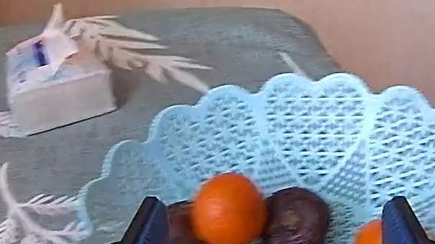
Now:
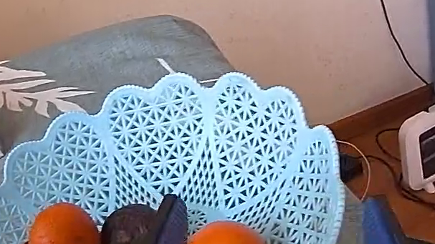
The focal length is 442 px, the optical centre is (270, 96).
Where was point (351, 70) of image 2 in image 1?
hidden
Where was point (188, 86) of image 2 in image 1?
[354, 88]
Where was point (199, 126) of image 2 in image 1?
[356, 127]
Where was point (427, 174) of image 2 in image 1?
out of view
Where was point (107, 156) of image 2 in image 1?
[257, 135]
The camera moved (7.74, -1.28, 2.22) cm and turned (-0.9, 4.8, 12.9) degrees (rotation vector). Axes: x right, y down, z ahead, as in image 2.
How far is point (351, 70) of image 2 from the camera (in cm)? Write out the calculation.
Match in image 1: hidden, so can't triangulate
Depth ≈ 146.9 cm
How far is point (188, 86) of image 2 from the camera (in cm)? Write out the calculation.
Match in image 1: (354, 88)
Lens distortion: small
With the camera's turn undone = (354, 88) rotated by (0.9, -4.8, -12.9) degrees = (312, 67)
Shift in x = 312 - 188 = 124 px
Pixels from centre = 312 - 270 = 42 px
Depth = (focal length * move right - pixels from centre * move ahead) / shift = (442 * 7.74 - 42 * 2.22) / 124 = (3421.08 - 93.24) / 124 = 3327.84 / 124 = 26.8 cm
